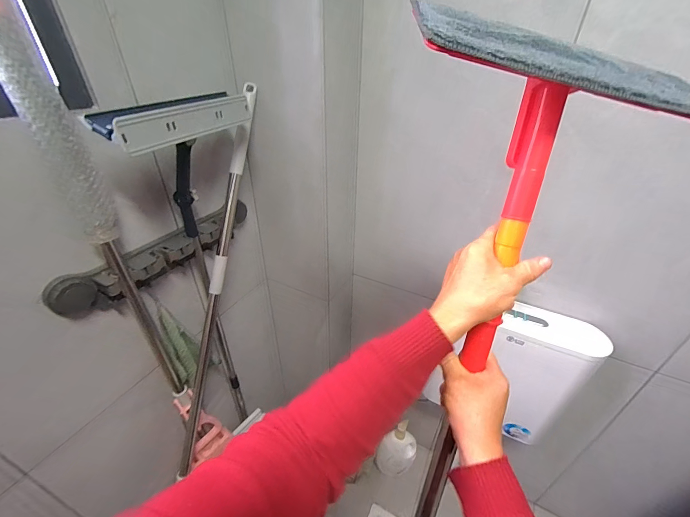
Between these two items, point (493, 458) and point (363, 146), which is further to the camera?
point (363, 146)

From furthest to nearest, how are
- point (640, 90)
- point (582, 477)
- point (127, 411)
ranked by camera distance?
1. point (582, 477)
2. point (127, 411)
3. point (640, 90)

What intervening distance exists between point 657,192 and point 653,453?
77.1cm

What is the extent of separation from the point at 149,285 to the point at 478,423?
65.3cm

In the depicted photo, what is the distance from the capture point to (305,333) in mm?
1140

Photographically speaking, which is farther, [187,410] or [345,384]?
[187,410]

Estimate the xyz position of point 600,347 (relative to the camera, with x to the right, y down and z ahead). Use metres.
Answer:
(0.581, 0.203, 0.694)

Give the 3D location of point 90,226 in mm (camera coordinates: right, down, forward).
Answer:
(-398, -50, 479)

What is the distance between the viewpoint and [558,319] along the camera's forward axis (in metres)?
0.75

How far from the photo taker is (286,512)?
9.34 inches

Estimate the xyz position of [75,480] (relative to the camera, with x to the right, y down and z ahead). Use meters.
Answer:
(-0.565, 0.467, 0.641)

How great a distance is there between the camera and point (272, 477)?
234 millimetres

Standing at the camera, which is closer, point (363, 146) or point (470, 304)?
point (470, 304)

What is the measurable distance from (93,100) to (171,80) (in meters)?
0.16

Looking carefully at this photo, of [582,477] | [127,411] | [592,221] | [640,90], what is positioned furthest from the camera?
[582,477]

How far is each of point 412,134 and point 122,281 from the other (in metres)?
0.71

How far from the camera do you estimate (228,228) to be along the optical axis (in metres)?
0.71

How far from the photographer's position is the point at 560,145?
61.8cm

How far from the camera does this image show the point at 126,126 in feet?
1.36

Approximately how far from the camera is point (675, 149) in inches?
21.10

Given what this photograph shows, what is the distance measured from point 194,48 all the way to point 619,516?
5.934 feet

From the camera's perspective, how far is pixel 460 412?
316 mm

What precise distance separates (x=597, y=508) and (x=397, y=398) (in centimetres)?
130.8
